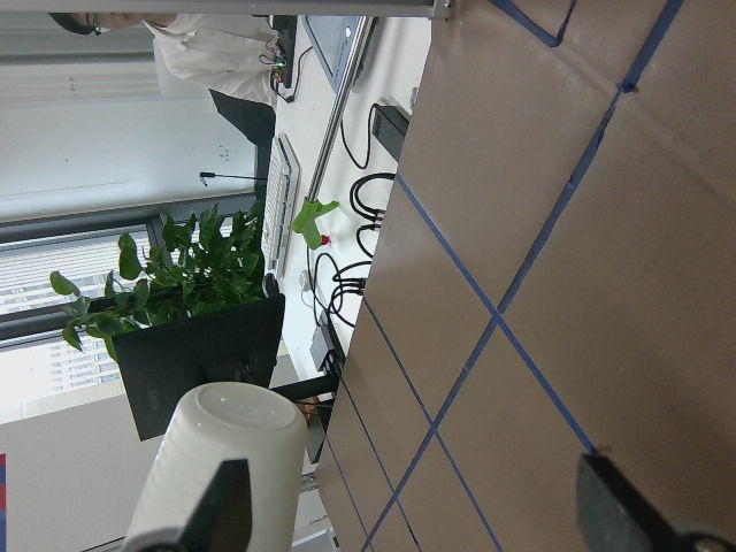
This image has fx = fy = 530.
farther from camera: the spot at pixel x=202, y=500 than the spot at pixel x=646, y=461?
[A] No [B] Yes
A
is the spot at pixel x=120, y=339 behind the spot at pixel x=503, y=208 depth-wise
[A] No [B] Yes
B
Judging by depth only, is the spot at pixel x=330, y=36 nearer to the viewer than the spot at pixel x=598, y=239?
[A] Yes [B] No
B
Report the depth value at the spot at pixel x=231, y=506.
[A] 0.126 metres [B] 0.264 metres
A
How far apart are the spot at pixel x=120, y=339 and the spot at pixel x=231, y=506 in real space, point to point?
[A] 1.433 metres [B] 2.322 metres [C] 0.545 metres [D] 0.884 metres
D
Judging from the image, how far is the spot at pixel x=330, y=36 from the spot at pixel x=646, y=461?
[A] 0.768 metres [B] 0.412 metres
A
